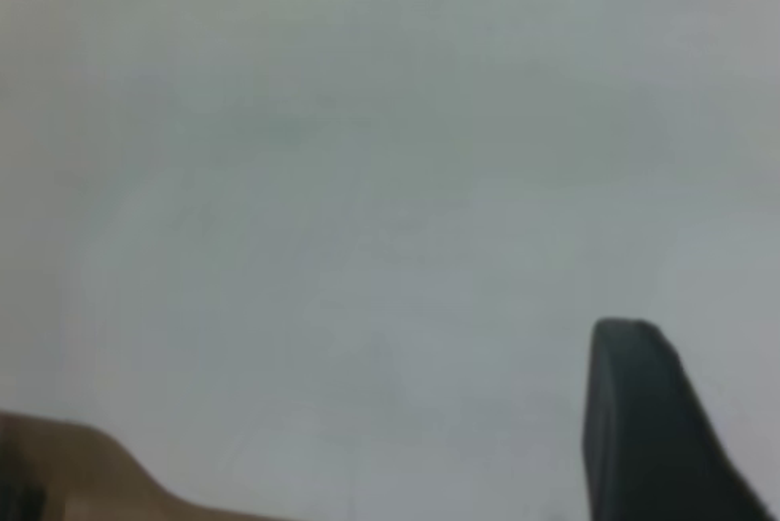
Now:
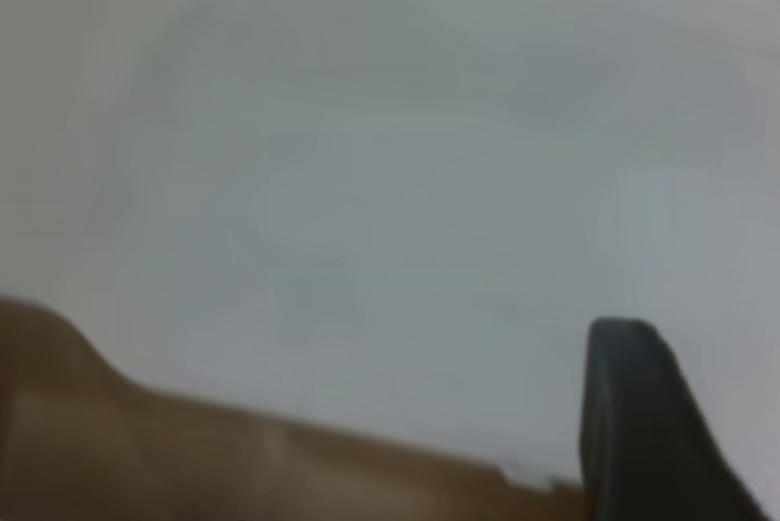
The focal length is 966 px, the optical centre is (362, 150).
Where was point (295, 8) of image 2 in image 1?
[319, 102]
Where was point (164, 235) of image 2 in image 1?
[203, 335]
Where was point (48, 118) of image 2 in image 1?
[85, 225]
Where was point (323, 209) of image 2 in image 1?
[359, 300]
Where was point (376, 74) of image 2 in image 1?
[402, 161]
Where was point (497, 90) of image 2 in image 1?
[523, 170]
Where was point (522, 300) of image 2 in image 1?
[565, 381]
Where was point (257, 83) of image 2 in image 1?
[286, 178]
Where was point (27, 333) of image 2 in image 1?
[73, 443]
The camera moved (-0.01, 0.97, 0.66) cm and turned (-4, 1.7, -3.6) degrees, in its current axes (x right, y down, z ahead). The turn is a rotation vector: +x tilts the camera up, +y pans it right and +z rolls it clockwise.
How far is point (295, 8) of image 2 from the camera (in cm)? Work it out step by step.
Same point in image 1: (319, 102)
Lens distortion: small
Corrected for the turn = (319, 102) rotated by (4, -1.7, 3.6) degrees = (295, 30)
Parallax in y = 30 - 8 = 22 px
Pixels from centre = 30 - 150 = -120 px
Depth = (focal length * move down - pixels from centre * move ahead) / parallax = (966 * 0.97 - (-120) * 0.66) / 22 = (937.02 - (-79.2)) / 22 = 1016.22 / 22 = 46.2 cm
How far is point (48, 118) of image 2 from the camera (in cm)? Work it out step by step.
Same point in image 1: (85, 225)
Lens distortion: small
Corrected for the turn = (85, 225) rotated by (4, -1.7, 3.6) degrees = (52, 139)
Parallax in y = 139 - 118 = 21 px
Pixels from centre = 139 - 150 = -11 px
Depth = (focal length * move down - pixels from centre * move ahead) / parallax = (966 * 0.97 - (-11) * 0.66) / 21 = (937.02 - (-7.26)) / 21 = 944.28 / 21 = 45.0 cm
